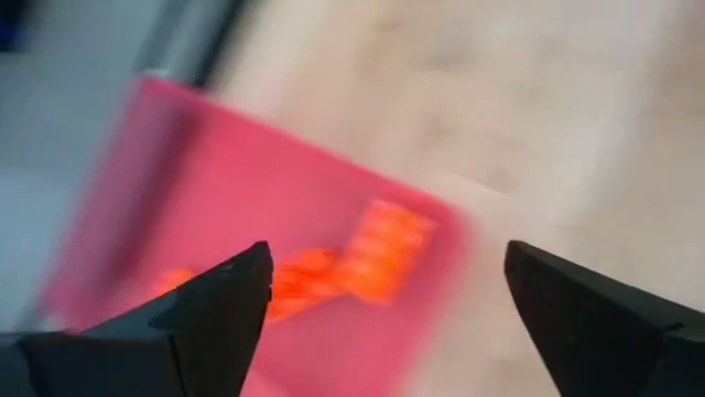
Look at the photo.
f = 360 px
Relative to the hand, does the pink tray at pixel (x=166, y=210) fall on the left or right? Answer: Left
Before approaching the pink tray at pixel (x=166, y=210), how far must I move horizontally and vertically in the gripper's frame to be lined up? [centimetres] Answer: Left by 17.6cm, down by 5.7cm
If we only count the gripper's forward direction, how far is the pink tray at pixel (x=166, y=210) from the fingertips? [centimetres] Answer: 19.3cm
